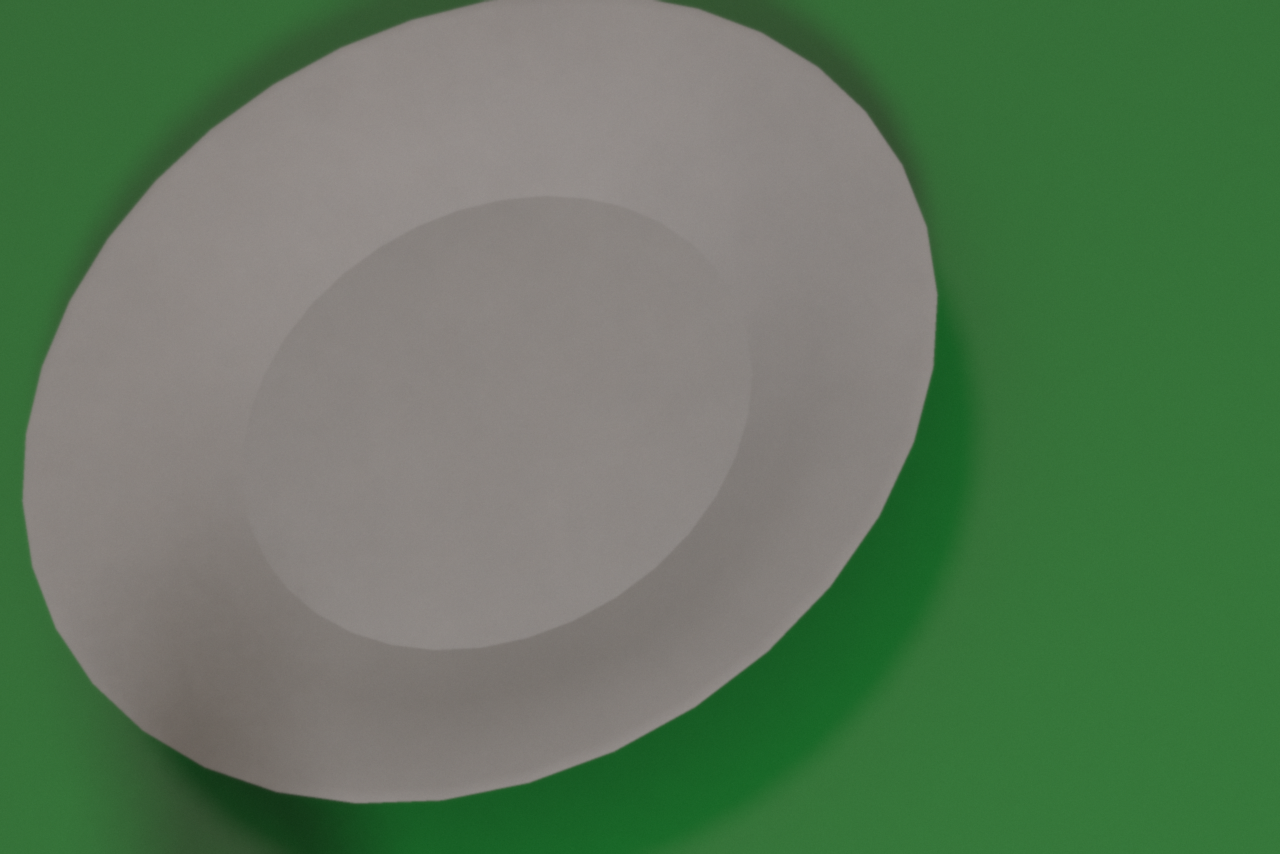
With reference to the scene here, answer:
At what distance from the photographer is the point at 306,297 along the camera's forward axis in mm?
710

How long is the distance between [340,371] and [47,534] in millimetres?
75

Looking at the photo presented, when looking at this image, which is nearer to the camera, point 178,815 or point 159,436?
point 178,815

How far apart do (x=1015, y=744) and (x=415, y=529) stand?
14.2cm

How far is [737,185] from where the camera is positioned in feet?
2.25

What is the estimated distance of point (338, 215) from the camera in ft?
2.35

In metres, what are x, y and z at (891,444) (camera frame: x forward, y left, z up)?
(0.624, -0.050, -0.004)

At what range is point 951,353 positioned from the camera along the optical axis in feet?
2.16

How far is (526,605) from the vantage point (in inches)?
25.55

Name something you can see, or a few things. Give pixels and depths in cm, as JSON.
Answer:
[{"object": "plate", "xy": [479, 398], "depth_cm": 68.2}]

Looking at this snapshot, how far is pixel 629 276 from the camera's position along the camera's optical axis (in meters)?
0.69

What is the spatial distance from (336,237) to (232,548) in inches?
3.23

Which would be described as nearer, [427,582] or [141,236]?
[427,582]

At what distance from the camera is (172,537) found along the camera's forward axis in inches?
26.64

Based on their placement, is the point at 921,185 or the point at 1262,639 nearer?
the point at 1262,639

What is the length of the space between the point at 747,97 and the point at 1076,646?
0.500 feet

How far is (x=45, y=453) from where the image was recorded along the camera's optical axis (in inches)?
26.95

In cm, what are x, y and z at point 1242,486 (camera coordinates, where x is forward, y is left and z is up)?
(62.1, -12.0, -1.2)
